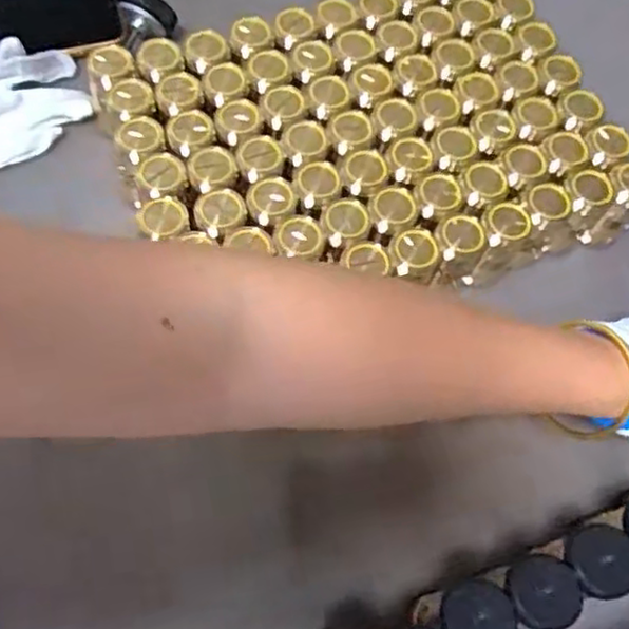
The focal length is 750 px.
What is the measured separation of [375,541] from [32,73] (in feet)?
1.290

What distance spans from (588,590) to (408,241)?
0.209 meters

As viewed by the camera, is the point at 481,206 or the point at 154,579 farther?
the point at 481,206

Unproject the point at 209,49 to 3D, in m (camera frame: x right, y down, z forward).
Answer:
(-0.071, -0.179, 0.503)

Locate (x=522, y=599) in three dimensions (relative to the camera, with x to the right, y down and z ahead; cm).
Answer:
(9.9, 13.6, 36.6)

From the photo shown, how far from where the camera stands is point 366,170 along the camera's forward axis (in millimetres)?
477

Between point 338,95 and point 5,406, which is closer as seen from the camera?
point 5,406

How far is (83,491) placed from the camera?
42.5cm

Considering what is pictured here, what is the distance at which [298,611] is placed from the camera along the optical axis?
16.45 inches

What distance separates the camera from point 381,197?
0.471 m

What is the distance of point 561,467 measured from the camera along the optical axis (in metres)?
0.471

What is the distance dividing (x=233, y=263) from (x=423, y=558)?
0.244m

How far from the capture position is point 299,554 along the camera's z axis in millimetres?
432

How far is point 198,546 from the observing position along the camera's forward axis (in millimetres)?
428

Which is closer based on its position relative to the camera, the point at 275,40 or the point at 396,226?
the point at 396,226

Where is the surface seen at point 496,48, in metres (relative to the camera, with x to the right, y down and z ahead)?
(0.126, -0.186, 0.536)

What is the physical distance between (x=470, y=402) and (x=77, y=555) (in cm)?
23.6

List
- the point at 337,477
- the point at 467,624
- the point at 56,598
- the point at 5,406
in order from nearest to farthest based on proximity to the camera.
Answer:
the point at 5,406 < the point at 467,624 < the point at 56,598 < the point at 337,477

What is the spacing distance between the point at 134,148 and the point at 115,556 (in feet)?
0.806

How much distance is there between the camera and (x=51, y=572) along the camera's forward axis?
0.409 meters

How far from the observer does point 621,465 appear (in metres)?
0.470

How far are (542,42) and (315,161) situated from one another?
7.74 inches

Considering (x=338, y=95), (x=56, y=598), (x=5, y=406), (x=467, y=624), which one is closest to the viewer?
(x=5, y=406)
